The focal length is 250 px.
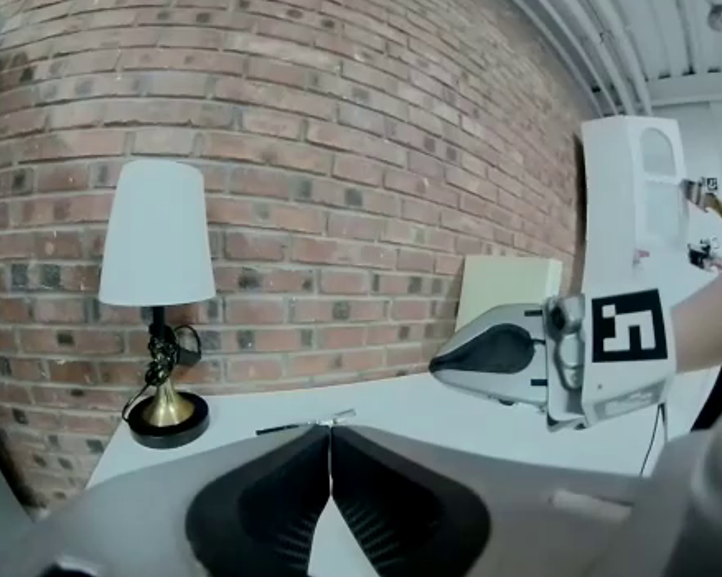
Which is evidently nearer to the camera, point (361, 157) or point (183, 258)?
point (183, 258)

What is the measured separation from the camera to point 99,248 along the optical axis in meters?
0.281

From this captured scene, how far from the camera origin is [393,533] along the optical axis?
0.061 m

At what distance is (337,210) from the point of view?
0.485 metres

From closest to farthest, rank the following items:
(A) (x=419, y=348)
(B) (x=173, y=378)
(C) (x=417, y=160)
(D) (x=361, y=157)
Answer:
(B) (x=173, y=378)
(D) (x=361, y=157)
(C) (x=417, y=160)
(A) (x=419, y=348)

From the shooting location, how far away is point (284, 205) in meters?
0.432

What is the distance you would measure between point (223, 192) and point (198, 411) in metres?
0.371

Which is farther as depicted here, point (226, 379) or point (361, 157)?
point (361, 157)

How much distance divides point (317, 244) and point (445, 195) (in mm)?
372

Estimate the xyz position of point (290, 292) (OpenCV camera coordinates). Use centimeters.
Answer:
(-13.3, 0.7, 45.9)

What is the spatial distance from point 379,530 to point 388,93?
2.303ft

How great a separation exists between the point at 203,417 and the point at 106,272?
24.9cm

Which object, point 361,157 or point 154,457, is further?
point 361,157

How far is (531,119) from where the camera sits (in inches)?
32.73

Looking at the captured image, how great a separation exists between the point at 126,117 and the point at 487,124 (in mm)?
917

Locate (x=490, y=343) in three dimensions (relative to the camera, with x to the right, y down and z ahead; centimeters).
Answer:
(12.7, 5.2, 22.8)

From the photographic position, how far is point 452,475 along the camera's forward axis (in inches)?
2.37

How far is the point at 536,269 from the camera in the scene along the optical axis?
48.6 centimetres

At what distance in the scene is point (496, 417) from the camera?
448 mm

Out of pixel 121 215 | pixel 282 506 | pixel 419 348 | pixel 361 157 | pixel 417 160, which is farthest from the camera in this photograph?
pixel 419 348

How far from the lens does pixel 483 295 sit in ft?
2.002

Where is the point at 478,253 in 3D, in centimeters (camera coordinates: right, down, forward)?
(34.7, -10.6, 71.0)

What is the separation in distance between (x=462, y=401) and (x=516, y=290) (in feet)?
0.901
